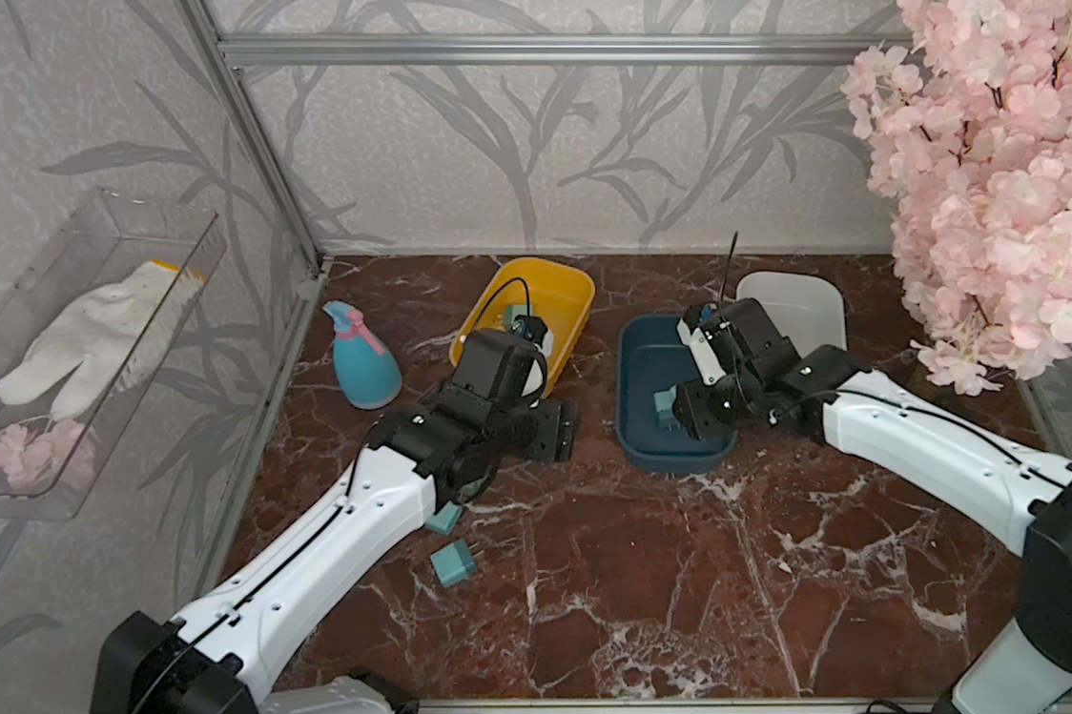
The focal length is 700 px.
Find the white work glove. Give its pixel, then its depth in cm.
(111, 336), 69.7 cm
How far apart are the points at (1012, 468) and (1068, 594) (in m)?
0.085
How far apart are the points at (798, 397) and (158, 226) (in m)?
0.812
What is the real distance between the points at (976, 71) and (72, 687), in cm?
107.3
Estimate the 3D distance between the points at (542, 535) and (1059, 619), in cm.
60.0
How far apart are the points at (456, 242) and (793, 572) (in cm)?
77.5
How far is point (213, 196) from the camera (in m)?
0.992
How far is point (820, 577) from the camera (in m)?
0.875
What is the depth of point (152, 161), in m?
0.874
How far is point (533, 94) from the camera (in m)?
1.044
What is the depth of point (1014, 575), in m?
0.883
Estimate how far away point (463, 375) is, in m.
0.614
